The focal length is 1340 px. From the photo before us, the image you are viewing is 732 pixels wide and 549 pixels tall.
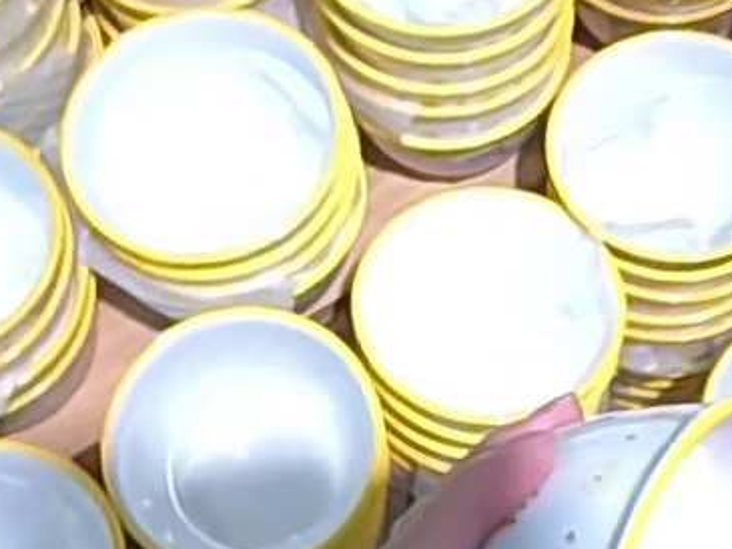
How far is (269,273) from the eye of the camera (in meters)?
0.57

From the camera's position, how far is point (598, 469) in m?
0.28

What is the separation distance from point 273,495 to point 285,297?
0.336ft

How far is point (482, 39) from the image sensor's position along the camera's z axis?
1.858ft

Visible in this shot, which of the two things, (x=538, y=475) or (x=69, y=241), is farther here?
(x=69, y=241)

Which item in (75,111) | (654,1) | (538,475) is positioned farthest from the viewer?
(654,1)

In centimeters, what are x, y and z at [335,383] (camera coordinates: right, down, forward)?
(-1.4, 5.1, 62.2)

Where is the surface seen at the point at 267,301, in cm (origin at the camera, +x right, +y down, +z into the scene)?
(-4.2, 1.2, 57.8)

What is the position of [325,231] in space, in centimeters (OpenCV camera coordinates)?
(-1.7, -1.9, 58.7)

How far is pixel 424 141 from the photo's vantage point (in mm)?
624

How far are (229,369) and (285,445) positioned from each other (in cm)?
4.4

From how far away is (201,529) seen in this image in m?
0.62

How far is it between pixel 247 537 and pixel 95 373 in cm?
11.1

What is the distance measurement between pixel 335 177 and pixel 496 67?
86 millimetres

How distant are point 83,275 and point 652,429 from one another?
361 mm

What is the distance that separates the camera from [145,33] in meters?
0.58

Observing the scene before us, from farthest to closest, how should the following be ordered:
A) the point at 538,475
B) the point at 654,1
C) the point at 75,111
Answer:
1. the point at 654,1
2. the point at 75,111
3. the point at 538,475

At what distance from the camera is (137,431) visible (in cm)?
61.7

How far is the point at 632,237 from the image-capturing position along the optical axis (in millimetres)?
590

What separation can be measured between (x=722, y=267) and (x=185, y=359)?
252 mm

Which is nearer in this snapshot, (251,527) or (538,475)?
(538,475)

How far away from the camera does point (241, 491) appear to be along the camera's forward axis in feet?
2.04
